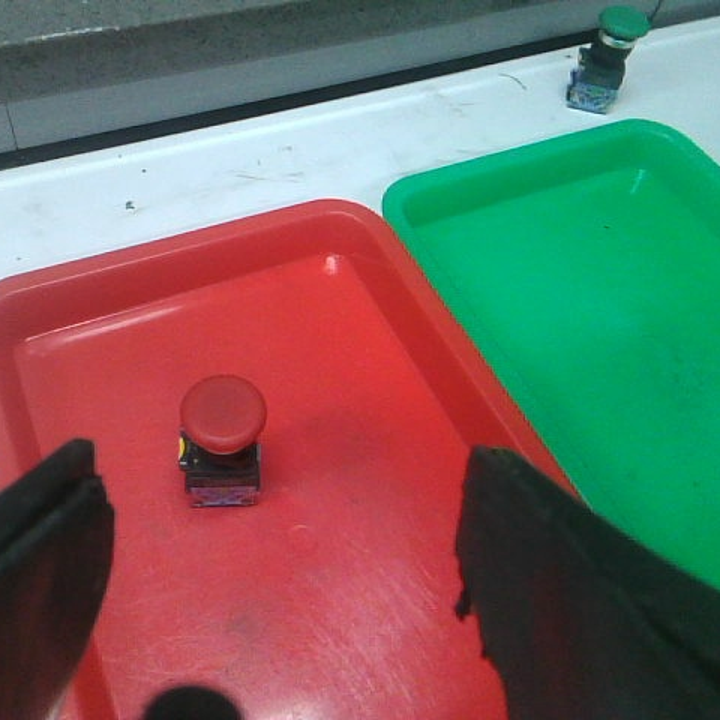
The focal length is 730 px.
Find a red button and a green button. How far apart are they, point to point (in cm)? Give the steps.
Red button: pixel (222, 411), depth ≈ 32.4 cm
Green button: pixel (629, 29), depth ≈ 56.2 cm
Difference across the image ≈ 38.8 cm
Depth difference = 56.2 − 32.4 = 23.8 cm
Total distance = √(difference across the image² + depth difference²) = √(38.8² + 23.8²) = 45.5 cm
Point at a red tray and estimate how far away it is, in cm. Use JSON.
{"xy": [302, 603], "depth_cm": 35.2}
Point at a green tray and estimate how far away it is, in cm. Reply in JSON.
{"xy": [602, 261], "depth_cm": 50.7}
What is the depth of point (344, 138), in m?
0.57
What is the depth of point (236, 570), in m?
0.36
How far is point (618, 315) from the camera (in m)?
0.48
